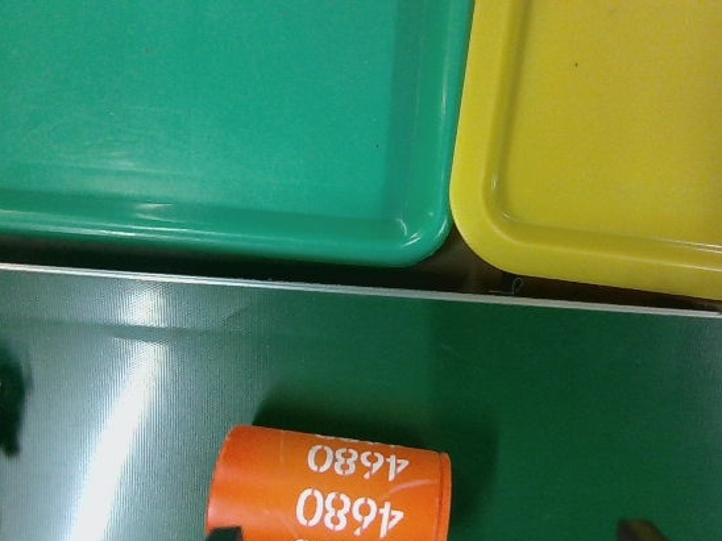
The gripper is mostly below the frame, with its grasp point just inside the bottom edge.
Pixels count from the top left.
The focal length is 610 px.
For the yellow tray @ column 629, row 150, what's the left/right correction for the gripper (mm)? right by 104 mm
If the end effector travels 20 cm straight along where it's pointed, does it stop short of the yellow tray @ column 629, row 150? no
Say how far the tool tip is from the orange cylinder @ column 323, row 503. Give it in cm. 5.1 cm
